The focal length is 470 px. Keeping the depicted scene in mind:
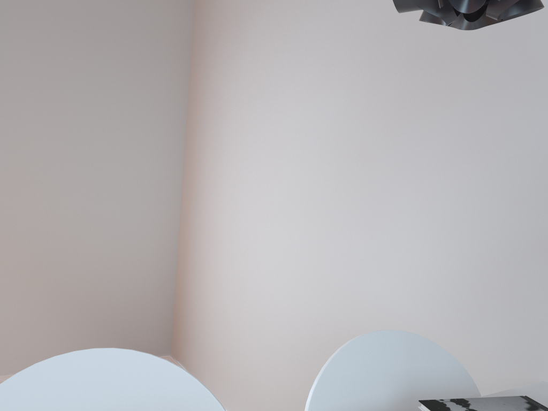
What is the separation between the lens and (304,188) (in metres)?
1.81

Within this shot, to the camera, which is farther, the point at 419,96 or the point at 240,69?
the point at 240,69

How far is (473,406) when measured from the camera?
29.4 inches

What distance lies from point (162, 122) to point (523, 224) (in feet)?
7.19

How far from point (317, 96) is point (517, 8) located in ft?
4.41

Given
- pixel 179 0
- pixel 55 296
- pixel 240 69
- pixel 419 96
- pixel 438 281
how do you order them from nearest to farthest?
pixel 438 281 → pixel 419 96 → pixel 240 69 → pixel 55 296 → pixel 179 0

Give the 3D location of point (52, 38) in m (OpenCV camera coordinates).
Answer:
(-1.10, -0.86, 2.52)

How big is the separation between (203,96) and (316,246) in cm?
136

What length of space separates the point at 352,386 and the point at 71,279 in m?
2.15

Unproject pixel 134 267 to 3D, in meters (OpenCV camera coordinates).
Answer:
(-0.74, 0.40, 2.81)

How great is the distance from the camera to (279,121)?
6.54 ft

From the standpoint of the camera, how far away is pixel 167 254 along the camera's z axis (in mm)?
2907

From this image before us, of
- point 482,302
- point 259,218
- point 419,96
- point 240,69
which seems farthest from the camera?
point 240,69

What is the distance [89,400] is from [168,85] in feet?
7.81

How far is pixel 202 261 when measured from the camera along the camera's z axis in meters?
2.61

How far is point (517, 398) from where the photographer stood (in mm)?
789

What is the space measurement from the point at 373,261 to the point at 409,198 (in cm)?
24

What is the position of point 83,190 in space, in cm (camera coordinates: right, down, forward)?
(-98, -5, 264)

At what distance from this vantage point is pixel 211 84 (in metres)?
2.61

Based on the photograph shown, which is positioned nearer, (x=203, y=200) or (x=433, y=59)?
(x=433, y=59)

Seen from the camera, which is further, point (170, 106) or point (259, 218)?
point (170, 106)

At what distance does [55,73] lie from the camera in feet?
8.32

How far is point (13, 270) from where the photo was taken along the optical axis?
2.49m
